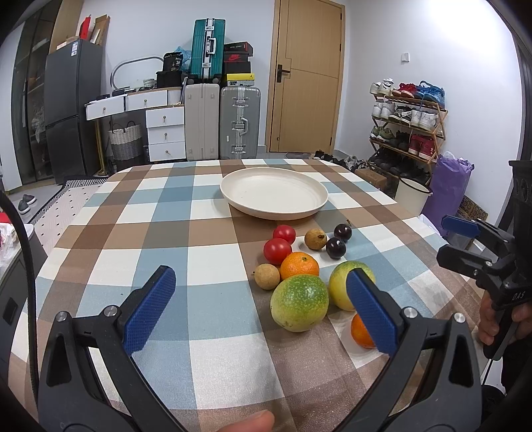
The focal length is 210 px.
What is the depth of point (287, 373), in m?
0.125
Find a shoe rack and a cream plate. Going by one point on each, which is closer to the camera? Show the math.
Shoe rack: at (407, 120), depth ≈ 108.4 cm
Cream plate: at (239, 189), depth ≈ 39.0 cm
Compare the depths: 39.0 < 108.4
Closer: cream plate
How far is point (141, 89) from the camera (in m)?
1.304
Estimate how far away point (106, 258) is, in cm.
20.7
